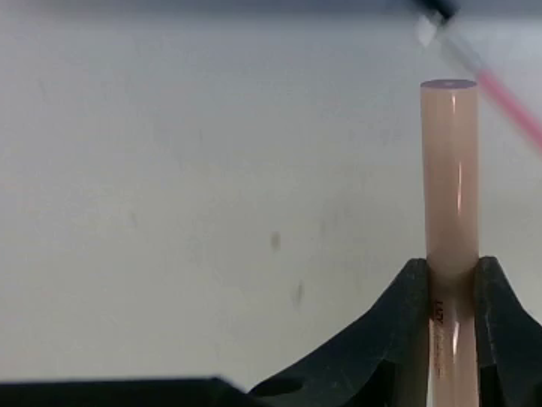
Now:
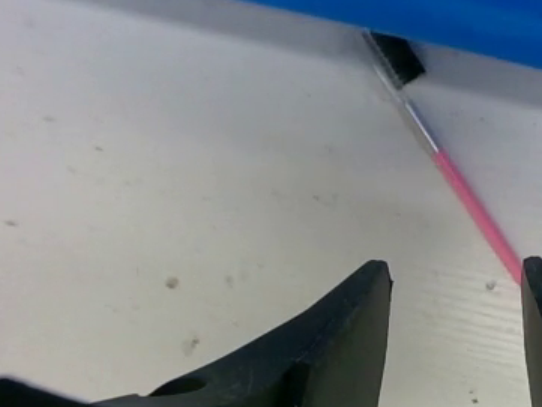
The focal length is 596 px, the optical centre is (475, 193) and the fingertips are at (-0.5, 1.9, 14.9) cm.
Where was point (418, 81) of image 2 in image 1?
[455, 18]
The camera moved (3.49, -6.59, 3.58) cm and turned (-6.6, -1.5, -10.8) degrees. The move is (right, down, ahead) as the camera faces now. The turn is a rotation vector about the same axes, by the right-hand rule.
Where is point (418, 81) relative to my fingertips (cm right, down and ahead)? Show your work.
Same point in image 1: (455, 18)
Lens distortion: small
With the camera's turn undone = (455, 18) rotated by (6.6, 1.5, 10.8) degrees = (511, -58)
Parallax in y = -58 - 81 = -139 px
Pixels from centre = -58 - 193 = -251 px
Depth = (focal length × move down - pixels from centre × move ahead) / parallax = (596 × (-6.59) - (-251) × 3.58) / (-139) = (-3927.64 - (-898.58)) / (-139) = -3029.06 / (-139) = 21.8 cm
Right of the camera = (x - centre x) × depth / focal length = (418 - 475) × 21.8 / 596 = -2.1 cm
Down from the camera = (y - centre y) × depth / focal length = (81 - 193) × 21.8 / 596 = -4.1 cm
Offset = (right, down, depth) - fingertips = (-2.1, -4.1, 21.8) - (-0.5, 1.9, 14.9) = (-1.6, -6.0, 6.9) cm
Between the fingers? no
